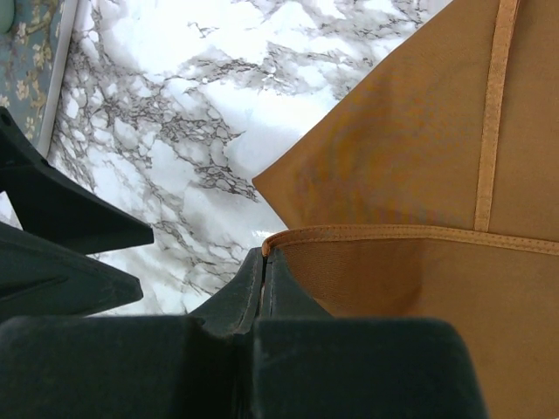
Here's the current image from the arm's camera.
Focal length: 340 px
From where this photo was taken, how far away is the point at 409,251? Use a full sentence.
Measured from the camera, the point at 409,251 is 206 mm away.
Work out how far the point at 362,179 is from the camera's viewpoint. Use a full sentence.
In this image, the depth of the point at 362,179 is roughly 231 mm.
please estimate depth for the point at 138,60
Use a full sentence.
The image puts the point at 138,60 at a depth of 327 mm.
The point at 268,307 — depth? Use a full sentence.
Measured from the camera, the point at 268,307 is 85 mm away.
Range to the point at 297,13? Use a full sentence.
The range from the camera to the point at 297,13 is 251 mm.
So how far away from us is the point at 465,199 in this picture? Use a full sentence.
In this image, the depth of the point at 465,199 is roughly 209 mm.
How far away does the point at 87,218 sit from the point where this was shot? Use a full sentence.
The range from the camera to the point at 87,218 is 225 mm.
